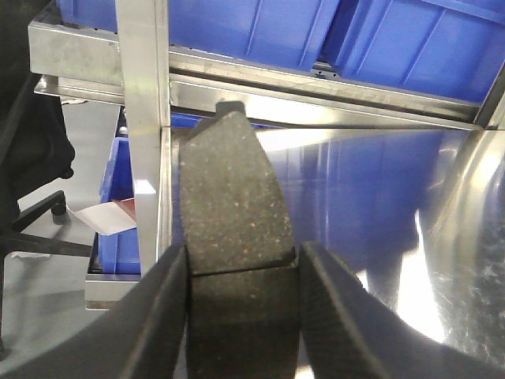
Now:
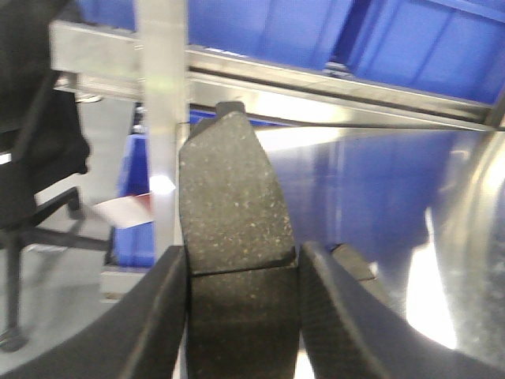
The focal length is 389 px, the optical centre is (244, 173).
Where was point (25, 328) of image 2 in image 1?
[8, 337]
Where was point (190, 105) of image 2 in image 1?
[173, 108]
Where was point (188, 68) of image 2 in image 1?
[171, 69]
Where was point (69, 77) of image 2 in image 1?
[50, 80]
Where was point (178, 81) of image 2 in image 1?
[161, 83]
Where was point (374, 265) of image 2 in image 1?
[362, 273]
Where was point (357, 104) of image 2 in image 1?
[344, 105]
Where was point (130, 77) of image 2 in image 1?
[112, 80]
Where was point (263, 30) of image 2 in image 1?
[248, 30]
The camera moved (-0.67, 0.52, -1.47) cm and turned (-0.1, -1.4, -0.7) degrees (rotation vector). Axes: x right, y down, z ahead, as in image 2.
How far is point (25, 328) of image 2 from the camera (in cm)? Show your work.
Same point in image 1: (8, 337)
Lens distortion: small
Corrected for the turn = (8, 337) rotated by (0.1, 1.4, 0.7) degrees = (19, 331)
Disparity in x = 19 − 25 = -6 px, too small to triangulate
Estimated depth ≈ 113.4 cm
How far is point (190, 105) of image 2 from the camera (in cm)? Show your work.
Same point in image 1: (173, 108)
Lens distortion: small
Corrected for the turn = (173, 108) rotated by (0.1, 1.4, 0.7) degrees = (184, 107)
Disparity in x = 184 − 190 = -6 px, too small to triangulate
Estimated depth ≈ 62.6 cm
